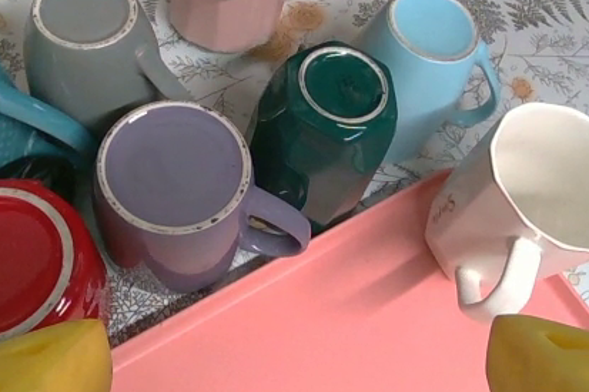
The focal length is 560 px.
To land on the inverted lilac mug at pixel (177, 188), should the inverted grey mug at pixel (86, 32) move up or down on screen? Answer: down
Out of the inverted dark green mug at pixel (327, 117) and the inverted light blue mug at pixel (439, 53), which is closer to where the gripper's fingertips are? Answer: the inverted dark green mug
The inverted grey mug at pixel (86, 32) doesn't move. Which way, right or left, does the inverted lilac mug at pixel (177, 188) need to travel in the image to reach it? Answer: left
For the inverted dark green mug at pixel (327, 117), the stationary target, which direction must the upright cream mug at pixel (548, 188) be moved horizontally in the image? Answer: left
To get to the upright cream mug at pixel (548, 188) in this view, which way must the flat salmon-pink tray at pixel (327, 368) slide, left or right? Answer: right
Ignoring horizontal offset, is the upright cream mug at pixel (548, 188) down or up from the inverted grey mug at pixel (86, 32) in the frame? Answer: down
